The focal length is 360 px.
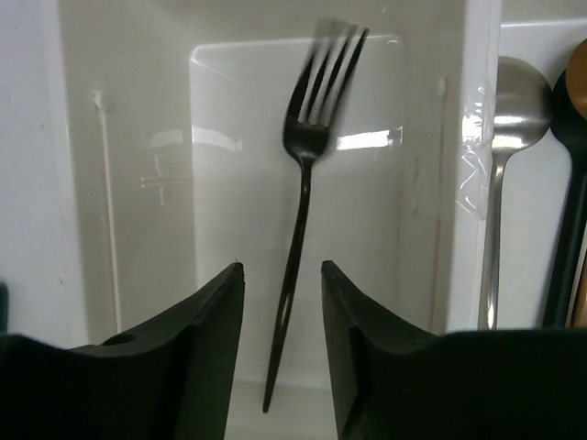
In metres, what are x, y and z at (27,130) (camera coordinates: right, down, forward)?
(-0.171, -0.059, 0.229)

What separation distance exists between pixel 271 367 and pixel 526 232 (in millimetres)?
165

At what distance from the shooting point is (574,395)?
0.030 m

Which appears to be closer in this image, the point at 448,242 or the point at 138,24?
the point at 448,242

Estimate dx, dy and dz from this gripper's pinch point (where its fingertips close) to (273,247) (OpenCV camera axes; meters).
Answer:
(-0.007, -0.005, 0.062)

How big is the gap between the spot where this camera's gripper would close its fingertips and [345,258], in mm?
66

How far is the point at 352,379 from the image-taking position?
0.210 feet

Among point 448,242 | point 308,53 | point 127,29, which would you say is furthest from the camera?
point 308,53

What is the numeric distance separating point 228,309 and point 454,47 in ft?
0.346

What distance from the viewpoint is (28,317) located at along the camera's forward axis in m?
0.249

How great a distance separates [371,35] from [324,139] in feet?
0.188

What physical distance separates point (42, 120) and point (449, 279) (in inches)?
9.90

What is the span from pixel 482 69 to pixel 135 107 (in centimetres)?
13.7

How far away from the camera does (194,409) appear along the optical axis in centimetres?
7.7

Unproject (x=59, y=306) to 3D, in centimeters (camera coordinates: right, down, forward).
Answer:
(-16.1, 5.7, 24.5)

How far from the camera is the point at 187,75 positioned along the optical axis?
0.202m

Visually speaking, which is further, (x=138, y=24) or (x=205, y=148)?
(x=205, y=148)

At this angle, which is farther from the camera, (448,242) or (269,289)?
(269,289)

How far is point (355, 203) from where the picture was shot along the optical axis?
201 mm

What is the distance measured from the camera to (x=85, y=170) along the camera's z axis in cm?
13.4

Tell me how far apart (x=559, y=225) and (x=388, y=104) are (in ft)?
0.363

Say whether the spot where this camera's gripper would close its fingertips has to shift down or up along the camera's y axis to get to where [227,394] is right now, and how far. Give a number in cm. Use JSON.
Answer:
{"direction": "down", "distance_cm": 3.3}

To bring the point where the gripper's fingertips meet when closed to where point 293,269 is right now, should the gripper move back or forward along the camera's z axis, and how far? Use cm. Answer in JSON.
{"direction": "forward", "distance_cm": 6.2}

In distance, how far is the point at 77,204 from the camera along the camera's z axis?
0.131 m

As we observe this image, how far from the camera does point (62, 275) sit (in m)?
0.241

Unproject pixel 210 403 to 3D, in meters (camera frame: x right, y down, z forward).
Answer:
(-0.021, 0.045, 0.089)

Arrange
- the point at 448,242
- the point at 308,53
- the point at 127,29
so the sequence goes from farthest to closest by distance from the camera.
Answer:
the point at 308,53
the point at 127,29
the point at 448,242
